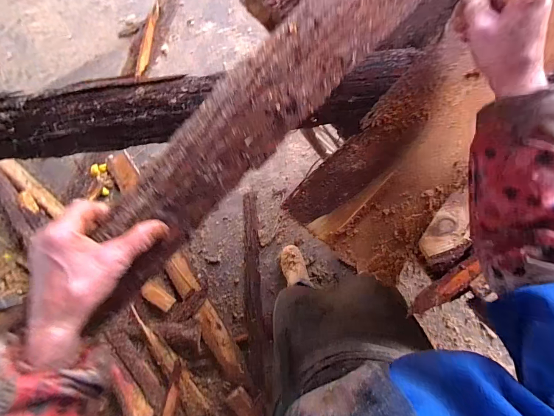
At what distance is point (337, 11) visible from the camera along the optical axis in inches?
13.01

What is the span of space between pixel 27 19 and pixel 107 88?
5.062 feet

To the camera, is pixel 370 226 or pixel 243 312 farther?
pixel 243 312

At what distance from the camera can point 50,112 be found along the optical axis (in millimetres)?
402

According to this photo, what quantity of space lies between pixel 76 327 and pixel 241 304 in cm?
110.5

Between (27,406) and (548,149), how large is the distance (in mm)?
509

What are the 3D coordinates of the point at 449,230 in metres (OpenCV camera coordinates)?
(0.272, 0.035, 0.475)

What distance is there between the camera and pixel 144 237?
29.6 centimetres

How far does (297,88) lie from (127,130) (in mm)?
241

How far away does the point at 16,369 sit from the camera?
230mm

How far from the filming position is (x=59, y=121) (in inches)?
15.99

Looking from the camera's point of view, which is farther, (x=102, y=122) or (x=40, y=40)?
(x=40, y=40)

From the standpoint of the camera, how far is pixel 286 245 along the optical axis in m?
1.270

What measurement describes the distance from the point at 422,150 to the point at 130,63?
1.368m

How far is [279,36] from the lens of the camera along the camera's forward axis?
0.329 m

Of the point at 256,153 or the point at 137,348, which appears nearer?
the point at 256,153

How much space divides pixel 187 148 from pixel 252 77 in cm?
10.4

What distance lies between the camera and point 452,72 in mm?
417

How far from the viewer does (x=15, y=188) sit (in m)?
1.432

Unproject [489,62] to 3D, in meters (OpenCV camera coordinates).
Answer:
(0.225, -0.154, 0.319)

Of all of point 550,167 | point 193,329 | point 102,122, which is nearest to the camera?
point 550,167

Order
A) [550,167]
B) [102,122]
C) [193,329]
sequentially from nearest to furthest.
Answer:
[550,167] < [102,122] < [193,329]

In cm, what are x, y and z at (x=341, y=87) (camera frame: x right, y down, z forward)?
(9.1, -17.0, 42.5)
